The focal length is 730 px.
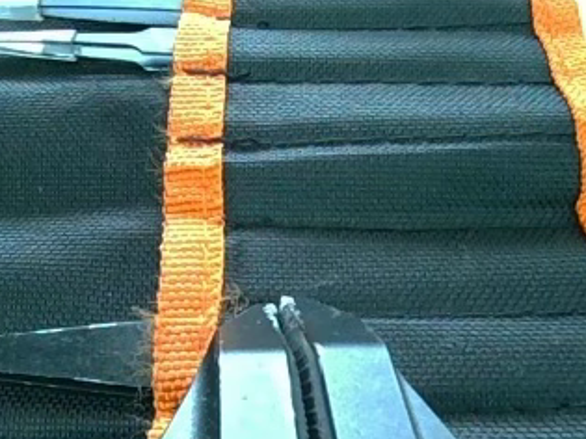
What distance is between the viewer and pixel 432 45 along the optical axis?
0.480 ft

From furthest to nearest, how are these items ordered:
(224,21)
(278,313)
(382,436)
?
(224,21) > (278,313) > (382,436)

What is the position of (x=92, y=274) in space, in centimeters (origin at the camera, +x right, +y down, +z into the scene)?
(-3.2, 0.9, 11.3)

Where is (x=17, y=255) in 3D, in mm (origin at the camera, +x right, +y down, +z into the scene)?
(-44, 6, 114)

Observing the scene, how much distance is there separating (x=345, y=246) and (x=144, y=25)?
0.064 meters

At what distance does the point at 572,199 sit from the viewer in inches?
4.91

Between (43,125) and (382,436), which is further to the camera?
(43,125)

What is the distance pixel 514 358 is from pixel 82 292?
65 mm

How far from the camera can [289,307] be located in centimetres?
9.5

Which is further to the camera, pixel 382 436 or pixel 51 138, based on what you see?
pixel 51 138

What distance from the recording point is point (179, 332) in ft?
0.350

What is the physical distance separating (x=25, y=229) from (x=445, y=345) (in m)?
0.069

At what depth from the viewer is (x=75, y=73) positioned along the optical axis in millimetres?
139

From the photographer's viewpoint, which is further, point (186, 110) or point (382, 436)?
point (186, 110)

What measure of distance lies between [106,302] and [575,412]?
6.9cm

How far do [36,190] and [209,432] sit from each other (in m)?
0.069

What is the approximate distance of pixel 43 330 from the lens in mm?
107

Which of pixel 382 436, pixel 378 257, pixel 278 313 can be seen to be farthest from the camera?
pixel 378 257

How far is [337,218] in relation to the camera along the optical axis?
0.121 meters

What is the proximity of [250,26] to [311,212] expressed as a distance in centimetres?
4.7

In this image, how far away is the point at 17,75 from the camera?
13.9cm

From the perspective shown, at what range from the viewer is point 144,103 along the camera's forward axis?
0.132 metres

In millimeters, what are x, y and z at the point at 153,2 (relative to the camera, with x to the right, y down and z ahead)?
(-29, -44, 150)
